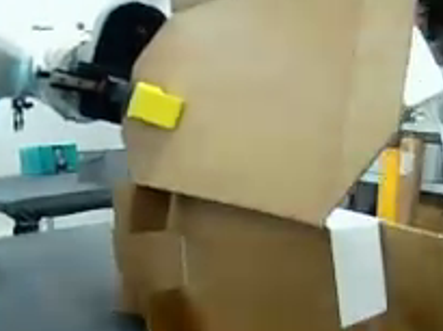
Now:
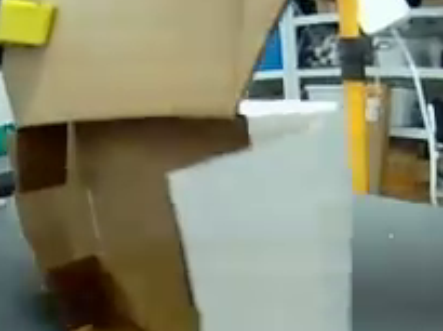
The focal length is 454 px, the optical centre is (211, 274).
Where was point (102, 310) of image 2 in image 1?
[181, 330]
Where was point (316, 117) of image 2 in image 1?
[364, 228]
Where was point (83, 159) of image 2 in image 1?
[180, 216]
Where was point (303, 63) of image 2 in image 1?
hidden
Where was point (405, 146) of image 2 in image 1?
[433, 201]
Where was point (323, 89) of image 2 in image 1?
hidden
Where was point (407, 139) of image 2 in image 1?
[435, 194]
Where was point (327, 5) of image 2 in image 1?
hidden
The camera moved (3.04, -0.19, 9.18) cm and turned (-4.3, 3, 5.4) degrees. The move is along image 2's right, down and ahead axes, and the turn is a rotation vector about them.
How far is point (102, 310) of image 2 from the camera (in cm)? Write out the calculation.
In image 1: (181, 330)
Lens distortion: small
Without the rotation = (181, 330) rotated by (4.3, -3, -5.4) degrees = (161, 300)
Shift in x = 161 - 102 = 59 px
Pixels from centre = 161 - 211 = -50 px
Depth = (focal length * move right - pixels from centre * move ahead) / shift = (454 * 3.04 - (-50) * 9.18) / 59 = (1380.16 - (-459)) / 59 = 1839.16 / 59 = 31.2 cm
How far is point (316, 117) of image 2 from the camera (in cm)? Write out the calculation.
In image 1: (364, 228)
Lens distortion: too large to triangulate
Estimated depth ~ 11.2 cm
